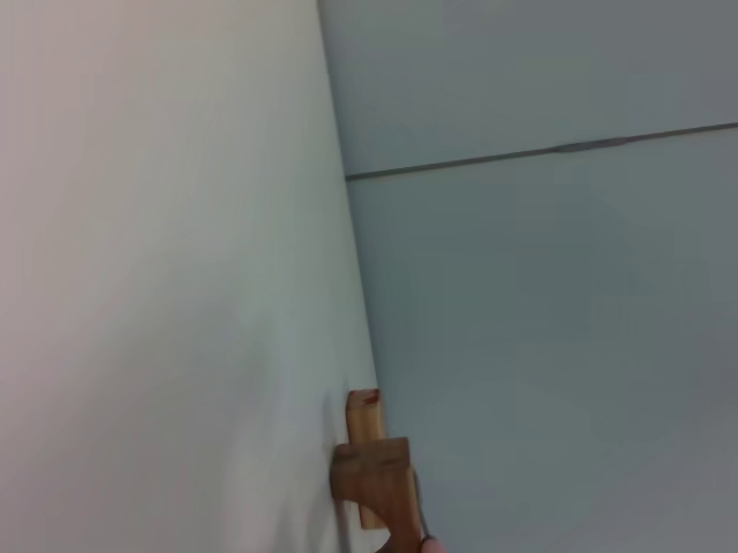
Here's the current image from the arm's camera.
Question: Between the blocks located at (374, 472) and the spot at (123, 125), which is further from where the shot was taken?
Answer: the blocks located at (374, 472)

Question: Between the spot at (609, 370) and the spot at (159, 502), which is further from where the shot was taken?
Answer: the spot at (609, 370)

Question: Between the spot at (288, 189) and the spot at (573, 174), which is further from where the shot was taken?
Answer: the spot at (573, 174)

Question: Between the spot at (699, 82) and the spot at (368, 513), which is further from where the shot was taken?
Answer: the spot at (699, 82)

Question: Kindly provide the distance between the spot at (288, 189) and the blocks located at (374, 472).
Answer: around 10.7 cm

